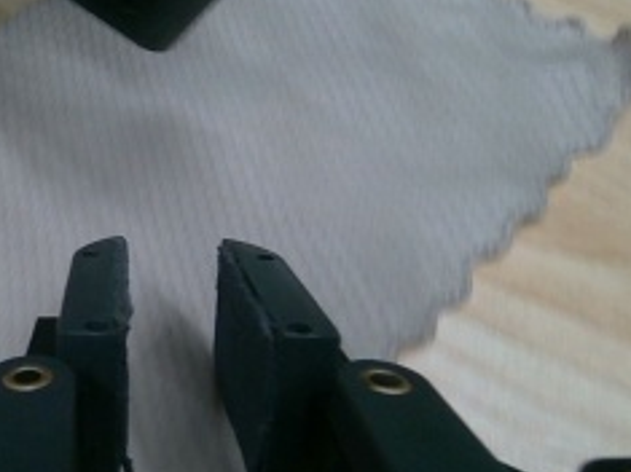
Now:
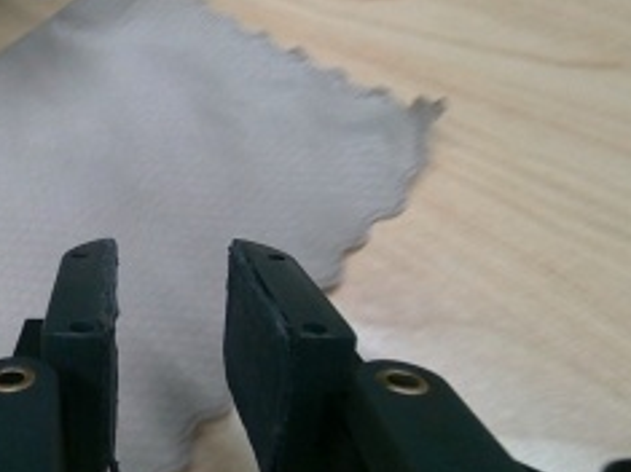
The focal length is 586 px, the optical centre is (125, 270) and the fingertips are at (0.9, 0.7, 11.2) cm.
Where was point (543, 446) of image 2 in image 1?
out of view
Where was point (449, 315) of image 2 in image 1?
out of view
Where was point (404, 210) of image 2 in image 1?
[607, 145]
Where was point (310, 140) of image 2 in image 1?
[496, 66]
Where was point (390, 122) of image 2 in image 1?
[588, 53]
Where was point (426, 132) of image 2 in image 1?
out of view
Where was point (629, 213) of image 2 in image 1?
out of view
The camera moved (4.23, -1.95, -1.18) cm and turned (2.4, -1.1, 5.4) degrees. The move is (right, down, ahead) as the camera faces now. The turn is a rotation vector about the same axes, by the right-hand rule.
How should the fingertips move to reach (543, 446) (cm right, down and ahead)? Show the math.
Match in image 1: out of view, so can't triangulate
Depth ≈ 11.5 cm
Right of the camera = (x − centre x) × depth / focal length = (543 − 125) × 11.5 / 586 = 8.2 cm
Down from the camera = (y − centre y) × depth / focal length = (446 − 270) × 11.5 / 586 = 3.5 cm
From the fingertips = (right, down, depth) − fingertips = (8.2, 3.5, 11.5) − (0.9, 0.7, 11.2) = (7.3, 2.8, 0.3) cm
Between the fingers? no
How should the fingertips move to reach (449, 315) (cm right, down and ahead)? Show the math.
Match in image 1: out of view, so can't triangulate
Depth ≈ 13.2 cm
Right of the camera = (x − centre x) × depth / focal length = (449 − 125) × 13.2 / 586 = 7.3 cm
Down from the camera = (y − centre y) × depth / focal length = (315 − 270) × 13.2 / 586 = 1.0 cm
From the fingertips = (right, down, depth) − fingertips = (7.3, 1.0, 13.2) − (0.9, 0.7, 11.2) = (6.4, 0.3, 2.0) cm
Between the fingers? no
